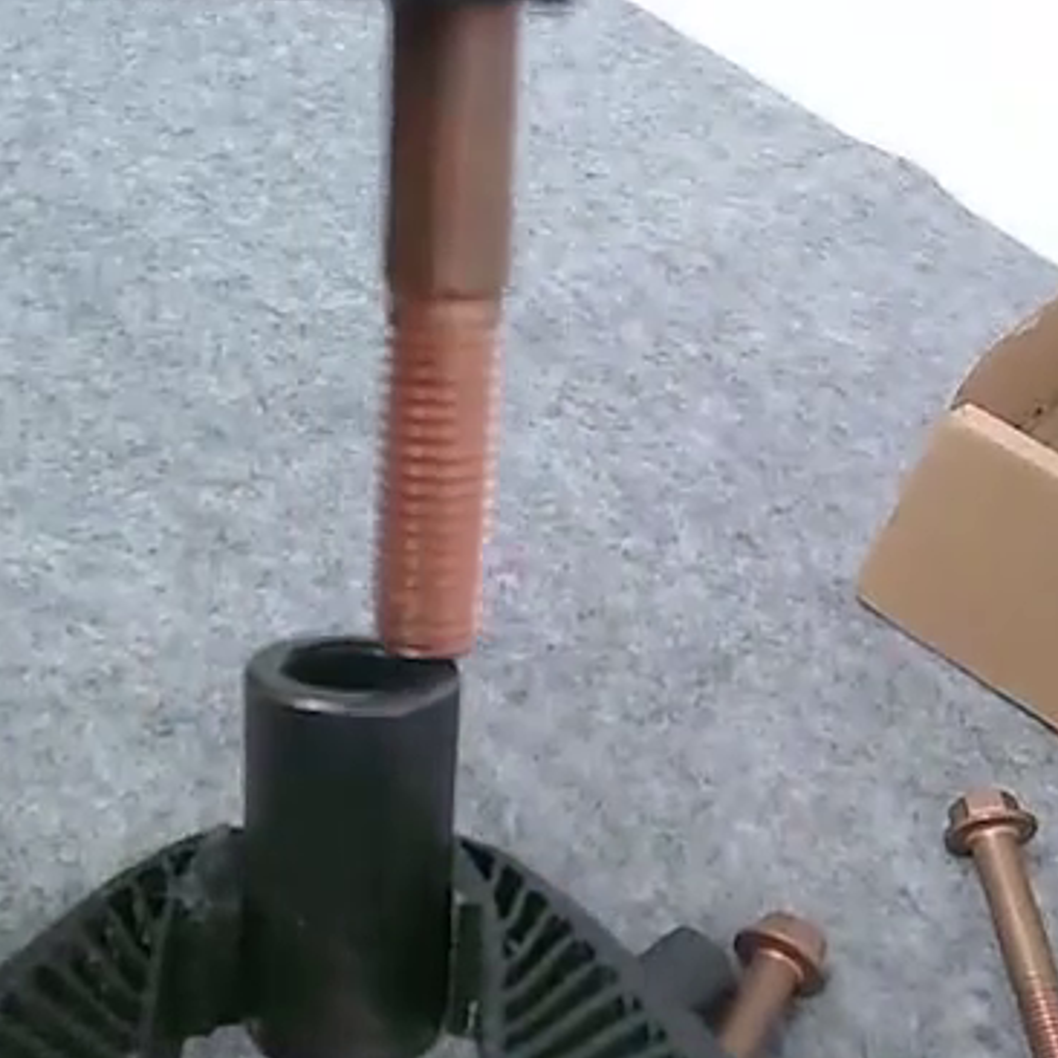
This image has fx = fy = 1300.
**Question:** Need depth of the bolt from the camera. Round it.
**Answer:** approximately 11 cm

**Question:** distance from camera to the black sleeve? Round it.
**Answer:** approximately 12 cm

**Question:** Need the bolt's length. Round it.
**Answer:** approximately 6 cm

